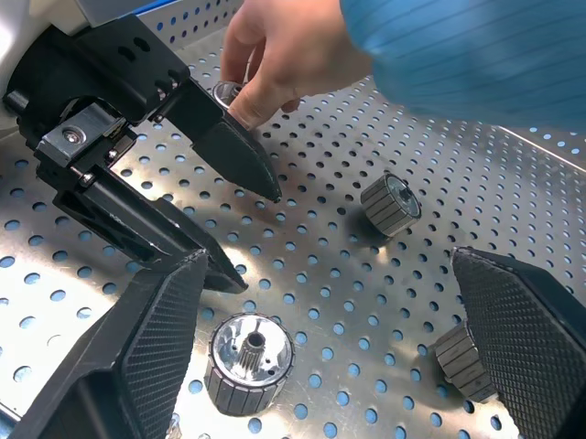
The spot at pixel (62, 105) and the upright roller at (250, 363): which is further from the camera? the upright roller at (250, 363)
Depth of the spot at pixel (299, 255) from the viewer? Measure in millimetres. 226 mm
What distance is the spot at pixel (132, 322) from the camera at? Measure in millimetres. 63 mm
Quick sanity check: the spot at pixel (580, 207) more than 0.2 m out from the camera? yes
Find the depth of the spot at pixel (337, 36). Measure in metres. 0.156 m
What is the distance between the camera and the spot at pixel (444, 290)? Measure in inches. 9.7 in
